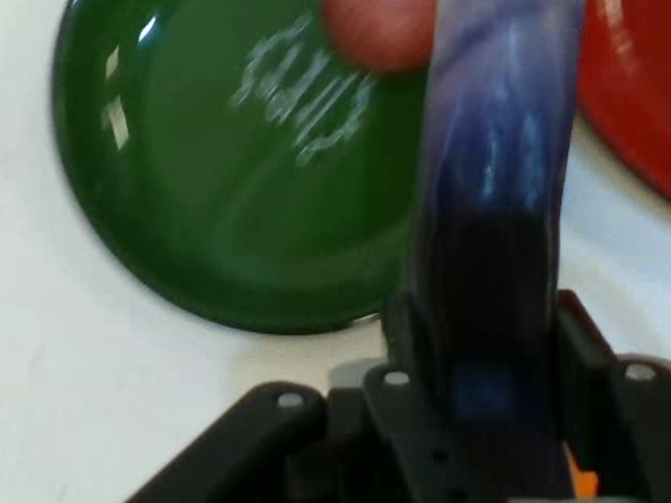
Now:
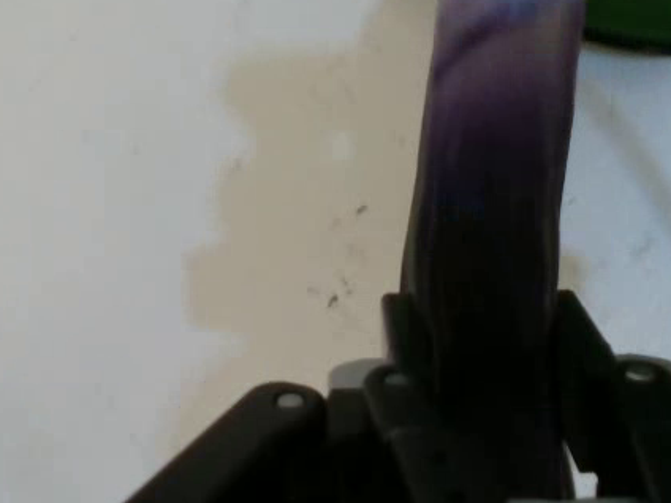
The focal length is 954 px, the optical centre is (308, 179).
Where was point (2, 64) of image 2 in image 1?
out of view
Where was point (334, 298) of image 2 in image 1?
out of view
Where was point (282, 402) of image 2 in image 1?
on the gripper
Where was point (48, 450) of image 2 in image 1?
out of view
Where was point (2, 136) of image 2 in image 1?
out of view
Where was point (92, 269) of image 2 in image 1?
out of view
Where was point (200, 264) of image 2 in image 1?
out of view
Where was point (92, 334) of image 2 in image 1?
out of view
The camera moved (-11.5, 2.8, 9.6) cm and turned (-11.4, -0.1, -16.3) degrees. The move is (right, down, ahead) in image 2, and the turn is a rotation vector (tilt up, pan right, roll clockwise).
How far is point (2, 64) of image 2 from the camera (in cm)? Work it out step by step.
In image 1: out of view, so can't triangulate
Depth ≈ 40.2 cm
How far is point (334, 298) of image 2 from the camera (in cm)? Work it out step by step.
In image 1: out of view, so can't triangulate
Depth ≈ 36.7 cm
